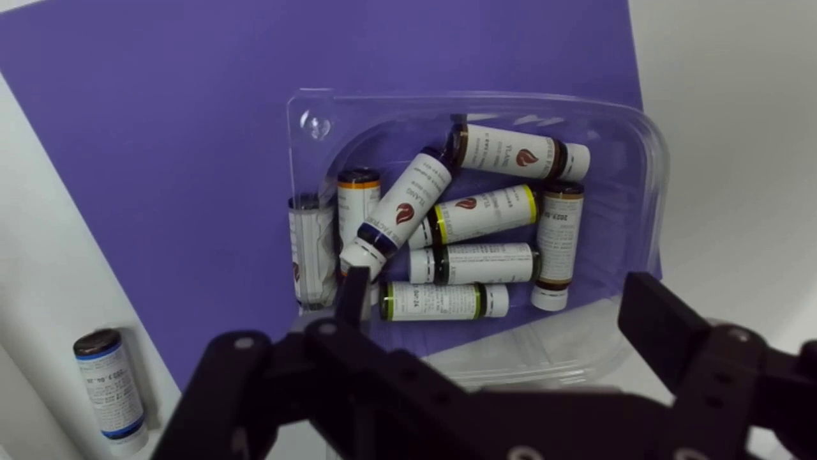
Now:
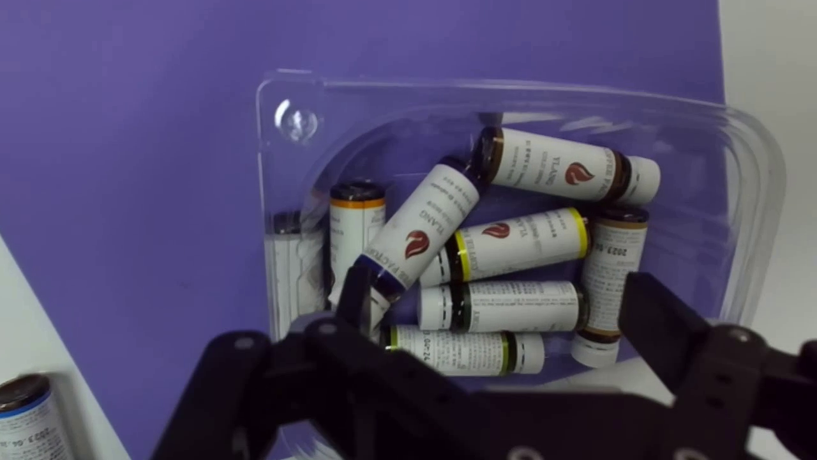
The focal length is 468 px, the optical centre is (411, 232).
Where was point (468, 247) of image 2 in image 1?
[445, 217]
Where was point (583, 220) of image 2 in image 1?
[533, 193]
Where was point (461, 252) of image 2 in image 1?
[439, 221]
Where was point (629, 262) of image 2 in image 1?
[569, 225]
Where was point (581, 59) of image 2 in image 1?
[528, 68]
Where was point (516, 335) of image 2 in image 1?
[485, 286]
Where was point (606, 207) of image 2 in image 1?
[550, 183]
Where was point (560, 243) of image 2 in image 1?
[515, 212]
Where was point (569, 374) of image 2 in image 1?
[531, 319]
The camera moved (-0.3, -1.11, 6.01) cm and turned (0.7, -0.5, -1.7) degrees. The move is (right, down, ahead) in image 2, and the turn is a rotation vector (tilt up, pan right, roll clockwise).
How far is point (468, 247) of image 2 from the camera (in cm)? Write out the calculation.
Match in image 1: (445, 217)
Lens distortion: small
Without the rotation = (445, 217) rotated by (-0.7, 0.5, 1.7) degrees = (449, 224)
Disparity in y = 224 − 247 = -23 px
Pixels from centre = 224 − 232 = -8 px
Depth = (focal length × move down − pixels from centre × move ahead) ÷ disparity = (468 × (-1.11) − (-8) × 6.01) ÷ (-23) = (-519.48 − (-48.08)) ÷ (-23) = -471.4 ÷ (-23) = 20.5 cm
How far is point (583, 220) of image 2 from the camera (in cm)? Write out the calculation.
Match in image 1: (533, 193)
Lens distortion: small
Without the rotation = (533, 193) rotated by (-0.7, 0.5, 1.7) degrees = (538, 202)
Disparity in x = 538 − 583 = -45 px
Pixels from centre = 538 − 411 = 127 px
Depth = (focal length × move right − pixels from centre × move ahead) ÷ disparity = (468 × (-0.3) − 127 × 6.01) ÷ (-45) = (-140.4 − 763.27) ÷ (-45) = -903.67 ÷ (-45) = 20.1 cm
